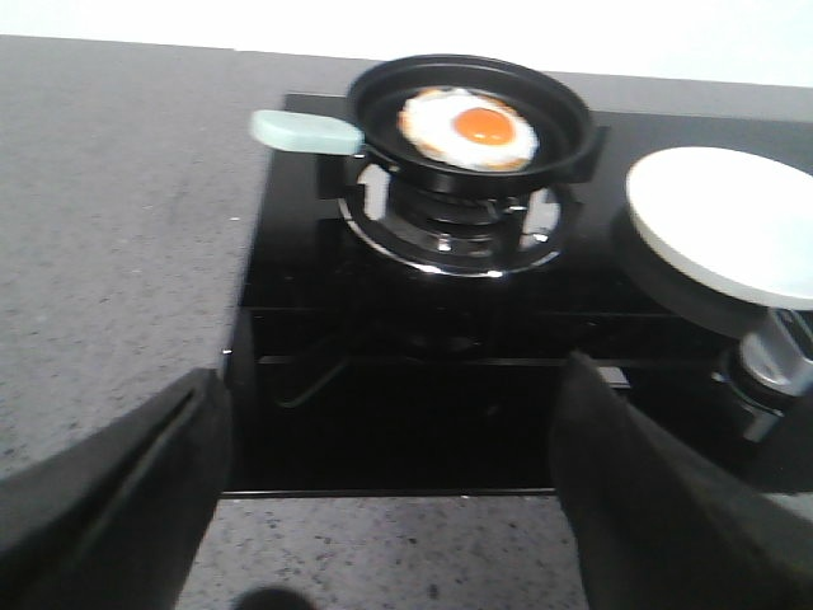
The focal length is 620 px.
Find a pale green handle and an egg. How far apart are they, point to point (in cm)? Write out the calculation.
Pale green handle: at (295, 132), depth ~ 31.9 cm
Egg: at (459, 127), depth ~ 41.6 cm
Difference across the image ~ 9.5 cm
Depth difference = 41.6 - 31.9 = 9.7 cm
Straight-line distance = sqrt(difference across the image**2 + depth difference**2) = sqrt(9.5**2 + 9.7**2) = 13.6 cm
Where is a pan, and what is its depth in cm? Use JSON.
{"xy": [560, 120], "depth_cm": 43.4}
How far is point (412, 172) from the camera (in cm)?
36.7
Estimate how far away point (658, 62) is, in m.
0.699
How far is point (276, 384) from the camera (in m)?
0.338
